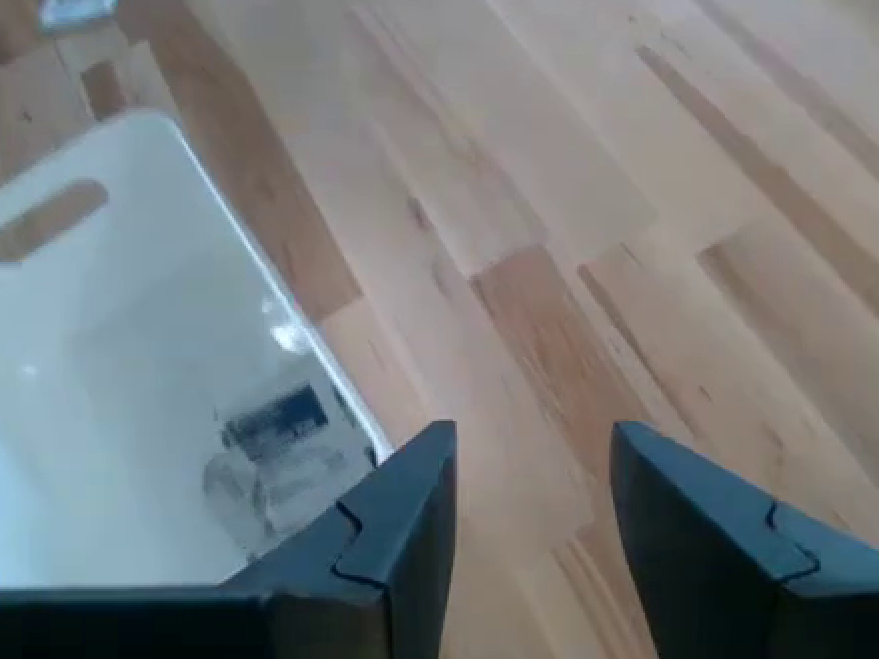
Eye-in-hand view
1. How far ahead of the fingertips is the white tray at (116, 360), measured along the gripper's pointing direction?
18.4 centimeters
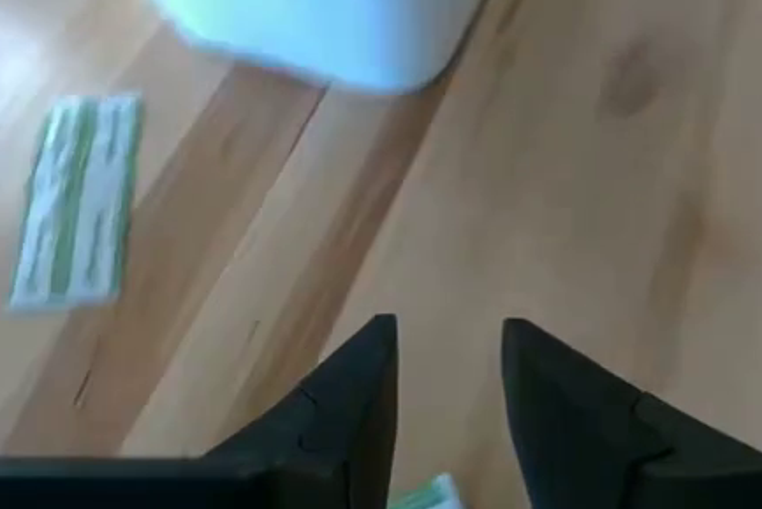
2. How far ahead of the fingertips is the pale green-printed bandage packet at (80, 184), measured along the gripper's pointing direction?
11.3 centimeters
